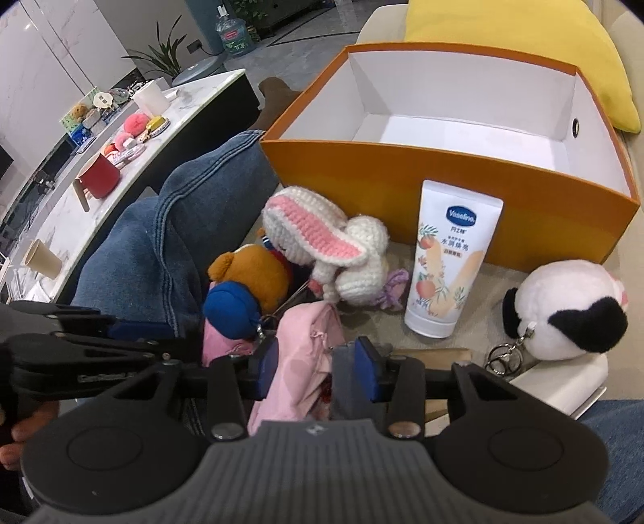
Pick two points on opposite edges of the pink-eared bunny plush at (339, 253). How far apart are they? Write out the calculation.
Actual size ~ 10.0 cm
Edges: (263, 221), (386, 274)
Size in pixels = sqrt((386 - 263)**2 + (274 - 221)**2) = 134 px
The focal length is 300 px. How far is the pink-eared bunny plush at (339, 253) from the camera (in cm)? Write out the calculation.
Depth = focal length * actual size / size in pixels = 300 * 10.0 / 134 = 22.4 cm
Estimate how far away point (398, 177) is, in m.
0.209
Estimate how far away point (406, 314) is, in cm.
23.9
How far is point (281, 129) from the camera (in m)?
0.251
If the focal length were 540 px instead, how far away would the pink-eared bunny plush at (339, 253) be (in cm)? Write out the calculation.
Depth = focal length * actual size / size in pixels = 540 * 10.0 / 134 = 40.3 cm
